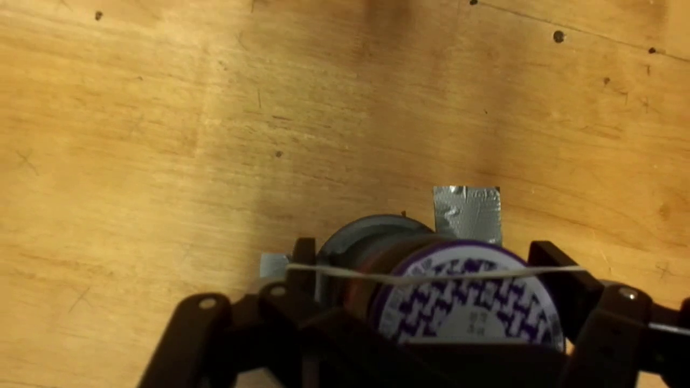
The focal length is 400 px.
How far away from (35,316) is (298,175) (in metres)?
0.177

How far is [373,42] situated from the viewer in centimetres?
27.4

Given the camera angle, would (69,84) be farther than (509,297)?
Yes

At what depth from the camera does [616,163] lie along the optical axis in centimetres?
29.2

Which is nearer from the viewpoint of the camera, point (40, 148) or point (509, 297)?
point (509, 297)

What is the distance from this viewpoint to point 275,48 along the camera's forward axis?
26.5 cm

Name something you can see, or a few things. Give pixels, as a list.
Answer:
- rubber band (426, 279)

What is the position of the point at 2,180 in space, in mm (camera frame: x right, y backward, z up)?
(-207, -238, 9)

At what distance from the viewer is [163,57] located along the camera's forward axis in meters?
0.255

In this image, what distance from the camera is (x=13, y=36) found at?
244 mm

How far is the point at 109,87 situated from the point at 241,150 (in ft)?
0.296

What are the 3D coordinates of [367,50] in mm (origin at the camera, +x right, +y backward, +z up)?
(14, -273, 101)

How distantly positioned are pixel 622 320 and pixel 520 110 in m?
0.220

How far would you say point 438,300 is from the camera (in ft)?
0.458

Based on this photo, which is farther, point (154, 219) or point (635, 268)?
point (635, 268)

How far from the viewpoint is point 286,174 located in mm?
260

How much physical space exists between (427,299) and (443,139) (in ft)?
0.530

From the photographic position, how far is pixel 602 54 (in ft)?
0.974
